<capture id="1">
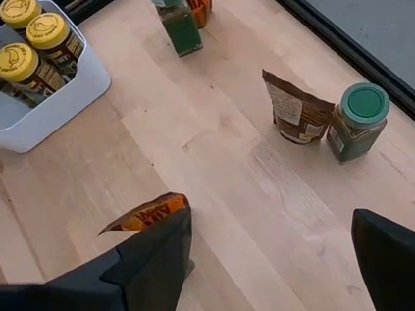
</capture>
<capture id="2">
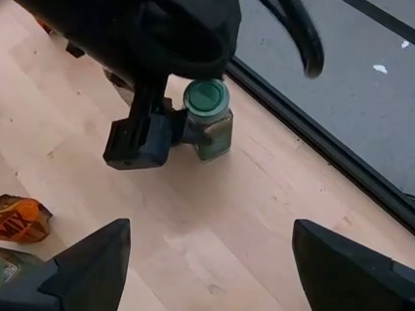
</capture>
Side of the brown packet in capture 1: right.
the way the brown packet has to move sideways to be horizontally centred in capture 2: right.
